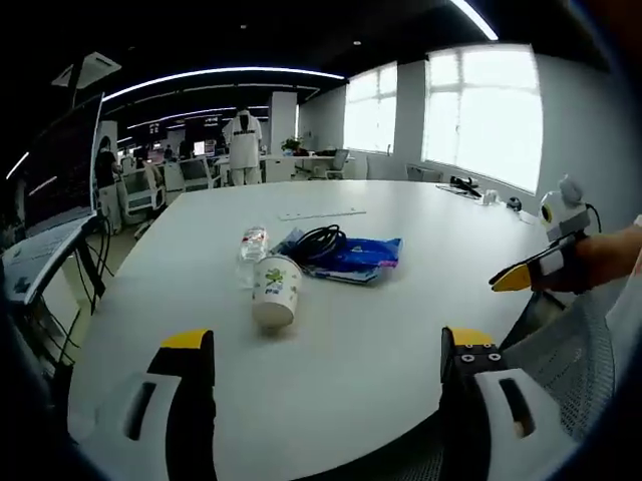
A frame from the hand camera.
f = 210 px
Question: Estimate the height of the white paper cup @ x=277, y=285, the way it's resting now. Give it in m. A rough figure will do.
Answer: 0.07

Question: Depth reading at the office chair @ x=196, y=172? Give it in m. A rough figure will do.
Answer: 2.21

